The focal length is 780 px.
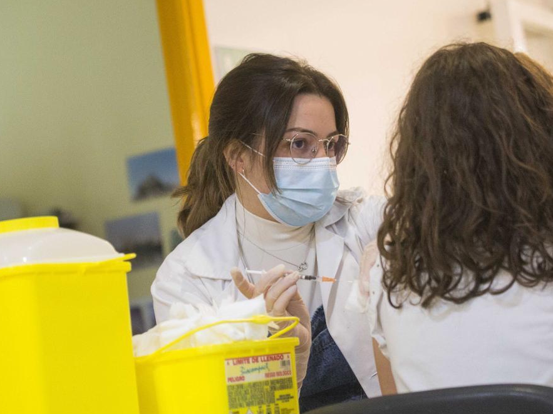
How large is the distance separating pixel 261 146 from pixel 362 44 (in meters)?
1.55

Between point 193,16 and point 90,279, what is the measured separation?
1808 mm

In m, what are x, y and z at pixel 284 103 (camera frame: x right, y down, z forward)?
(0.02, -0.23, 1.76)

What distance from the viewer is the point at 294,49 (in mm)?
2878

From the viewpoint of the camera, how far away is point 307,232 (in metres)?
1.89

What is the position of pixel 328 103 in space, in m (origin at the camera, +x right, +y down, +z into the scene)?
(0.12, -0.25, 1.85)

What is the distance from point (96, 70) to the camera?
3745mm

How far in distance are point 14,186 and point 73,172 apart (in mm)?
323

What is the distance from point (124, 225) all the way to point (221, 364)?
280 cm

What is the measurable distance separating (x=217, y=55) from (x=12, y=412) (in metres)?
1.94

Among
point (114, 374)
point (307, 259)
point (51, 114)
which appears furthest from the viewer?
point (51, 114)

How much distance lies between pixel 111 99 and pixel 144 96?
232mm

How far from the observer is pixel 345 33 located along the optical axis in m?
3.13

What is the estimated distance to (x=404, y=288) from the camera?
1.13 meters

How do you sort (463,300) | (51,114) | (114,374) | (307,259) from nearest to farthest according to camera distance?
1. (114,374)
2. (463,300)
3. (307,259)
4. (51,114)

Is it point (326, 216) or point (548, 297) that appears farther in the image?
point (326, 216)

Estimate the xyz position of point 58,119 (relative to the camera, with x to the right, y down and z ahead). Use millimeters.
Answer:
(-1068, -432, 3846)

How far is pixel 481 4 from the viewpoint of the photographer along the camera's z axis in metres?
4.04

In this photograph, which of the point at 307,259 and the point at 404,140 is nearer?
the point at 404,140

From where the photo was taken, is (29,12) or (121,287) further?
(29,12)

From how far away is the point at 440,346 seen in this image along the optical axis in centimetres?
109

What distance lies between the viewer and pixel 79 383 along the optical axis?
872 mm

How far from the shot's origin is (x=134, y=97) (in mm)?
3605
